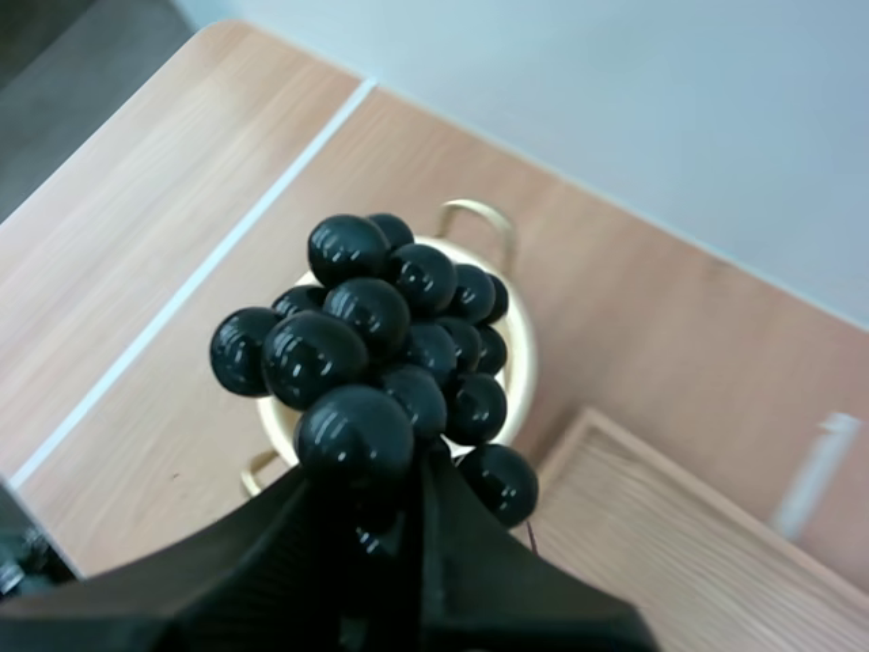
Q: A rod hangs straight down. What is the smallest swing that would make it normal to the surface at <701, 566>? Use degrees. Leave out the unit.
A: 1
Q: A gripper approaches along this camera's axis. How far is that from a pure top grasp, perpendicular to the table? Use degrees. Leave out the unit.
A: 23
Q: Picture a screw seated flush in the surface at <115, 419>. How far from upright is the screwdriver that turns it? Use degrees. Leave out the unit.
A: 0
